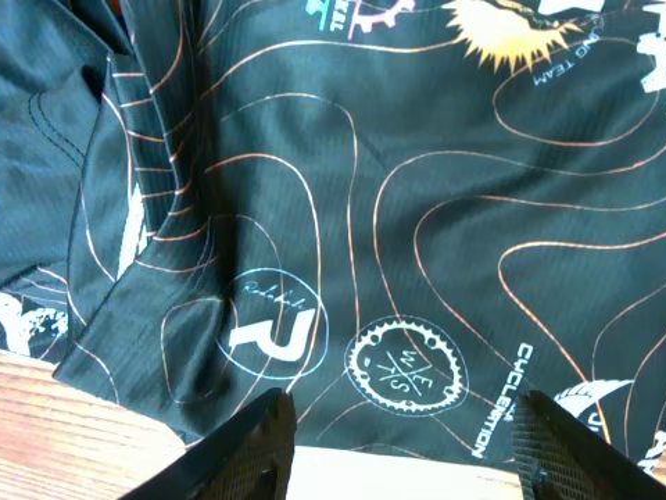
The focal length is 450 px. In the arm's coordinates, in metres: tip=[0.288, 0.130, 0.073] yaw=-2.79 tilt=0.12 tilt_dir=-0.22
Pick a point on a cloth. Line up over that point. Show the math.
Cloth: at (423, 206)
Going straight down, the gripper lands at: (422, 286)
Error right in the picture ≈ 0.000 m
Error up in the picture ≈ 0.028 m
Picture right, in the arm's axes = (cos(yaw), sin(yaw)) = (cos(-2.79), sin(-2.79)) = (-0.939, -0.344)
Picture up, in the arm's axes = (-sin(yaw), cos(yaw)) = (0.344, -0.939)
Move = error right × picture right + error up × picture up = 0.000 × (-0.939, -0.344) + 0.028 × (0.344, -0.939) = (0.010, -0.026) m
Target = tip + move = (0.288, 0.130) + (0.010, -0.026) = (0.298, 0.104) m
Distance to move = √(0.010² + (-0.026)²) = 0.028 m
Lined up before moving (within 0.02 m)? 0.028 ≥ 0.02, so no
